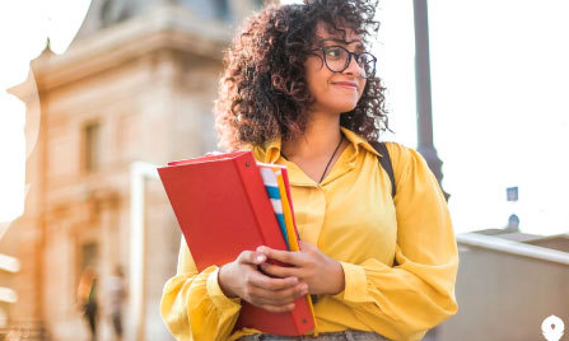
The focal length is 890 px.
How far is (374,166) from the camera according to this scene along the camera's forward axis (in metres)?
2.22

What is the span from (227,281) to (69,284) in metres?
24.8

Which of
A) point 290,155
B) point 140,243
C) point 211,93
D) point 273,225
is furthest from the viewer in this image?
point 211,93

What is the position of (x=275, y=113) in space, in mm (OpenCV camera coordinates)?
(-23, -146, 2306)

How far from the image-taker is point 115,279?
44.6 ft

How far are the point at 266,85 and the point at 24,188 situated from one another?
17.1 ft

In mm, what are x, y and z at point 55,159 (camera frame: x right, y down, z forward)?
(-6739, -319, 26153)

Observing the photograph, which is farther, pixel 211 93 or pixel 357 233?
pixel 211 93

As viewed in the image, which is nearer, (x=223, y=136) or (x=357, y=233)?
(x=357, y=233)

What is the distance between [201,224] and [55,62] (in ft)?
83.2

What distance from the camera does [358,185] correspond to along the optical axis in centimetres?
215

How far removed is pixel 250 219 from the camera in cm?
196

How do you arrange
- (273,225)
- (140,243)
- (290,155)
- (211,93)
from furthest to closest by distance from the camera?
(211,93)
(140,243)
(290,155)
(273,225)

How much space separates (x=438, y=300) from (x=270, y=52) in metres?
0.78

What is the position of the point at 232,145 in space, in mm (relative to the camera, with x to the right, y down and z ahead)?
(-142, -68, 2434)

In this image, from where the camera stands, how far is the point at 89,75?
25362 millimetres

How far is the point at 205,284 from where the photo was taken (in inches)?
82.0

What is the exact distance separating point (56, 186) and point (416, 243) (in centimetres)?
2483

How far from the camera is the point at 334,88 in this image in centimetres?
225

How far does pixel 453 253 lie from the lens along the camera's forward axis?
6.97 feet

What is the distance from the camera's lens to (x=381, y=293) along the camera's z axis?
2.01 meters

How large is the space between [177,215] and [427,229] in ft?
1.95

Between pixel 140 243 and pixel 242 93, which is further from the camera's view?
pixel 140 243
